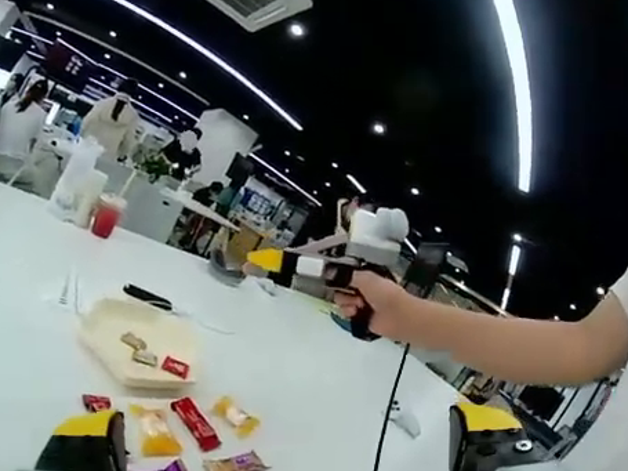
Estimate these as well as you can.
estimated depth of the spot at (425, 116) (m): 3.14
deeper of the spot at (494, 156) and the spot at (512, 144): spot at (494, 156)
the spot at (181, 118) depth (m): 5.54
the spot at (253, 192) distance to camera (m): 5.77
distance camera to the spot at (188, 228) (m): 3.89
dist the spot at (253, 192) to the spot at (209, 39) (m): 3.23
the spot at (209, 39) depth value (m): 3.12
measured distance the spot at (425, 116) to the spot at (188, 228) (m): 3.48
